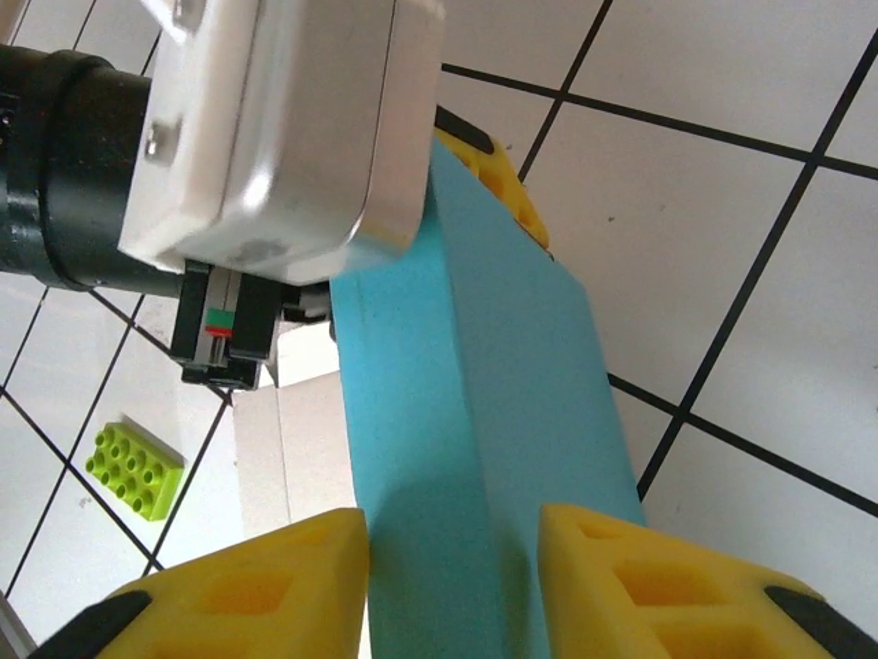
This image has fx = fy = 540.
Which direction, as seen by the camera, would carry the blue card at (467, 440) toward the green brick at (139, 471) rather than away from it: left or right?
left

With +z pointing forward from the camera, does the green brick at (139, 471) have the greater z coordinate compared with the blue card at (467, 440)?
yes

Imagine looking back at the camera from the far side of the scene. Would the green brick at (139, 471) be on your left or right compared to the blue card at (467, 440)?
right

